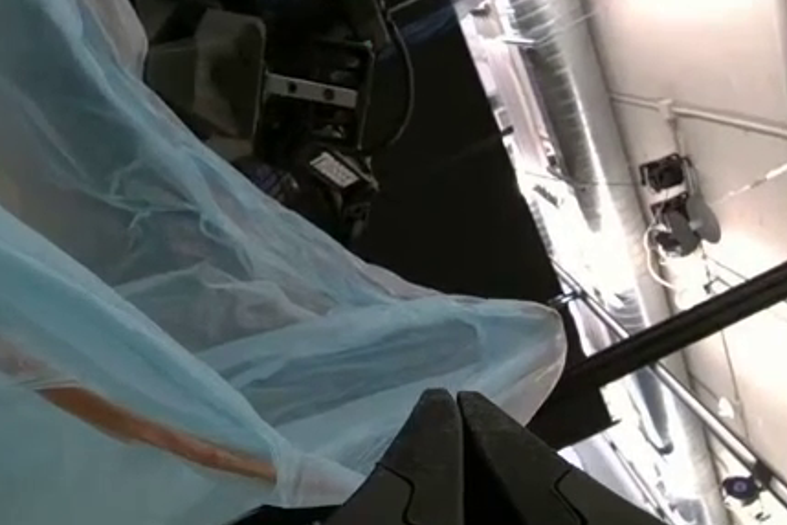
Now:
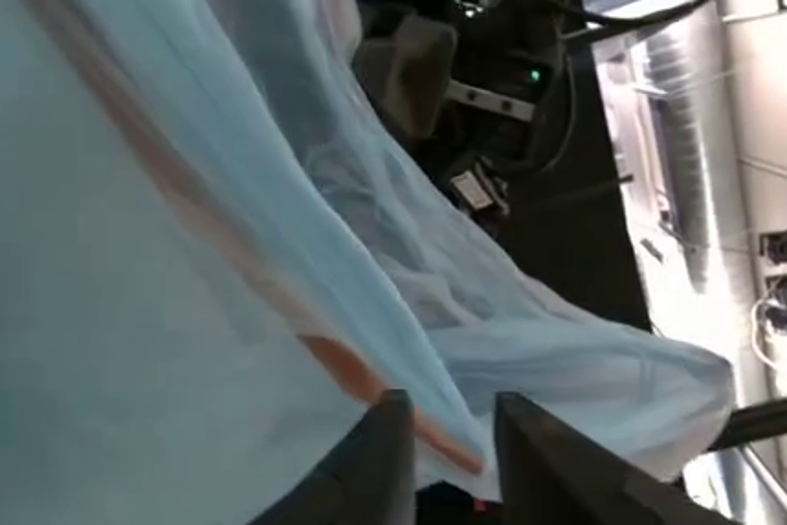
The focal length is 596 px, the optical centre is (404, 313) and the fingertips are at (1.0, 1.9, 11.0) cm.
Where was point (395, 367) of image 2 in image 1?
[157, 398]
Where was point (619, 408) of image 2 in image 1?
[457, 379]
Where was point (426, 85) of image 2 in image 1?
[240, 84]
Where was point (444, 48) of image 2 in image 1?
[252, 42]
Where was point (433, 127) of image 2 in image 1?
[256, 124]
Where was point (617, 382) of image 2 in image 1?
[454, 353]
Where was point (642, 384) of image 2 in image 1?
[478, 351]
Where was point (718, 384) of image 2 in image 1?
[548, 338]
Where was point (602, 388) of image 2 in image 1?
[441, 361]
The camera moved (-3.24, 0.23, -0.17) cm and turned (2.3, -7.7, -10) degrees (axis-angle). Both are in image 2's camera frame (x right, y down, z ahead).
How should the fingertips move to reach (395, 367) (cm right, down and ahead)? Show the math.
In image 1: (157, 398)
Lens distortion: small
Without the rotation = (157, 398) rotated by (-2.3, 7.7, 10) degrees = (233, 382)
Parallax in x = 233 − 395 = -162 px
Pixels from centre = 233 − 404 = -171 px
Depth = (focal length × move right − pixels from centre × move ahead) / parallax = (596 × (-3.24) − (-171) × (-0.17)) / (-162) = (-1931.04 − 29.07) / (-162) = -1960.11 / (-162) = 12.1 cm
Right of the camera = (x − centre x) × depth / focal length = (395 − 404) × 12.1 / 596 = -0.2 cm
Down from the camera = (y − centre y) × depth / focal length = (367 − 313) × 12.1 / 596 = 1.1 cm
From the fingertips = (right, down, depth) − fingertips = (-0.2, 1.1, 12.1) − (1.0, 1.9, 11.0) = (-1.2, -0.8, 1.1) cm
Between the fingers? maybe
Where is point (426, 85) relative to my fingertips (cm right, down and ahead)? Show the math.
In image 1: (240, 84)
Lens distortion: small
Without the rotation = (240, 84) rotated by (-2.3, 7.7, 10) degrees = (363, 99)
Parallax in x = 363 − 426 = -63 px
Pixels from centre = 363 − 404 = -41 px
Depth = (focal length × move right − pixels from centre × move ahead) / parallax = (596 × (-3.24) − (-41) × (-0.17)) / (-63) = (-1931.04 − 6.97) / (-63) = -1938.01 / (-63) = 30.8 cm
Right of the camera = (x − centre x) × depth / focal length = (426 − 404) × 30.8 / 596 = 1.1 cm
Down from the camera = (y − centre y) × depth / focal length = (85 − 313) × 30.8 / 596 = -11.8 cm
From the fingertips = (right, down, depth) − fingertips = (1.1, -11.8, 30.8) − (1.0, 1.9, 11.0) = (0.1, -13.7, 19.8) cm
Between the fingers? no
